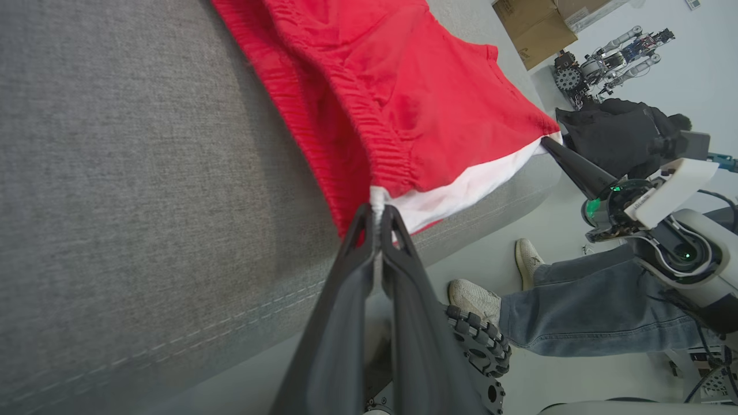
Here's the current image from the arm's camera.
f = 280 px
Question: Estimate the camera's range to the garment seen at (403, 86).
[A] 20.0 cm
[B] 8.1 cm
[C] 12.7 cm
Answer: [A]

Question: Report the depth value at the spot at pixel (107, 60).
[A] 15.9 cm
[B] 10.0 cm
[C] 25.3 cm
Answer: [B]

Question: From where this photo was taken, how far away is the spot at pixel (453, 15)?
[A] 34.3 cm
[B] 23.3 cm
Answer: [A]

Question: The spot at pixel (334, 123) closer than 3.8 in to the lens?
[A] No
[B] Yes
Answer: [A]

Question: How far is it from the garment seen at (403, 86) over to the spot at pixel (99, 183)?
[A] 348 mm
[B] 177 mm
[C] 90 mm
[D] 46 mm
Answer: [B]

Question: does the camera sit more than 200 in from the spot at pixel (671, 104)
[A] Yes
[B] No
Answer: [B]

